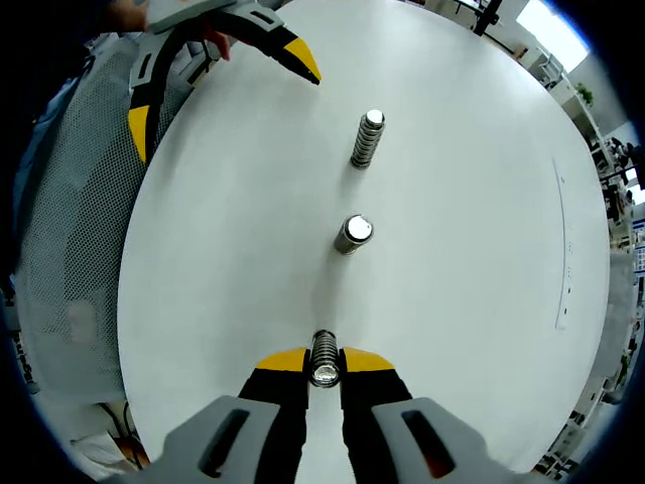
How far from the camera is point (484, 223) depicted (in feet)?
0.536

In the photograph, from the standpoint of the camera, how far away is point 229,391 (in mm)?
141

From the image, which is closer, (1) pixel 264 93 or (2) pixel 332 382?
(2) pixel 332 382

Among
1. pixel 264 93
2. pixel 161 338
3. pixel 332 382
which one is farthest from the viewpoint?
pixel 264 93

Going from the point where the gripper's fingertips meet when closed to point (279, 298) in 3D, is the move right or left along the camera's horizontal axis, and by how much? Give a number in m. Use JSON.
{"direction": "left", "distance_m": 0.038}

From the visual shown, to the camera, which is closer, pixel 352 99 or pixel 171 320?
pixel 171 320

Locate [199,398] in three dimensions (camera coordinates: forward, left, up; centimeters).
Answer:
(13.8, 12.1, -14.2)

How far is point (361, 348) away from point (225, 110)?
0.257 metres

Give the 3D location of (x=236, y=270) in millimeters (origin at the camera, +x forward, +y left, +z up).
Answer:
(153, 69, -16)

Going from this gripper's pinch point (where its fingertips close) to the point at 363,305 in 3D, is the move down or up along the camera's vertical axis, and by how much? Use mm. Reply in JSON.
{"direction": "up", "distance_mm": 21}

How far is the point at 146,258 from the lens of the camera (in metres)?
0.150

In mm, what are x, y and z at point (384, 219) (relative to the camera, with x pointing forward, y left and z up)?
(160, -45, 24)

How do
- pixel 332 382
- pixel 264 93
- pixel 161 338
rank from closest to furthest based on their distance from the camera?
pixel 332 382, pixel 161 338, pixel 264 93

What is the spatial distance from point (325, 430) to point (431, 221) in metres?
0.206

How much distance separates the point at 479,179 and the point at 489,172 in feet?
0.078

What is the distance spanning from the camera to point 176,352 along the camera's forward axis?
0.143 metres

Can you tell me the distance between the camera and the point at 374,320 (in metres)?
0.152

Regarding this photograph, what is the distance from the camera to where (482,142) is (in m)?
0.174

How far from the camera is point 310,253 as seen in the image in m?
0.156

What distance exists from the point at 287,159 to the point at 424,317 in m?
0.171

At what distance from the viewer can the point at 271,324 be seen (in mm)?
150

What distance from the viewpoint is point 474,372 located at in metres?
0.148

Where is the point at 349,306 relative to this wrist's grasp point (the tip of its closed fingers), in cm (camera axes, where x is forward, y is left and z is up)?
(2.7, -1.3, 2.0)

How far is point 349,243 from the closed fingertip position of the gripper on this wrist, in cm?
6.6

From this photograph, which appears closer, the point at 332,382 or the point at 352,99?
the point at 332,382

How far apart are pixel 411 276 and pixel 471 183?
0.116 m

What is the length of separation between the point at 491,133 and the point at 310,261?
0.885ft
